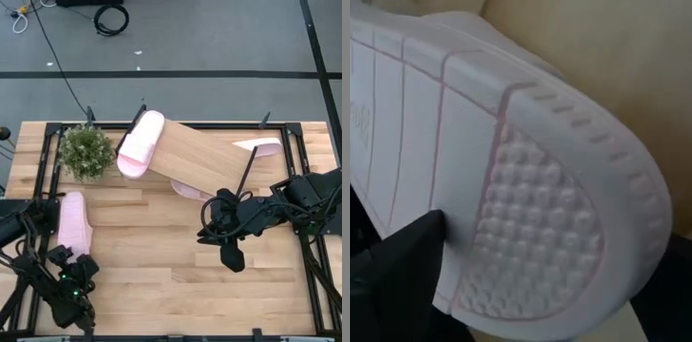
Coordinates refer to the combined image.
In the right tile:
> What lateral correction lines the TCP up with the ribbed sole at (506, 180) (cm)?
left 0.8 cm
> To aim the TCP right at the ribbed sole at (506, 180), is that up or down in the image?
up
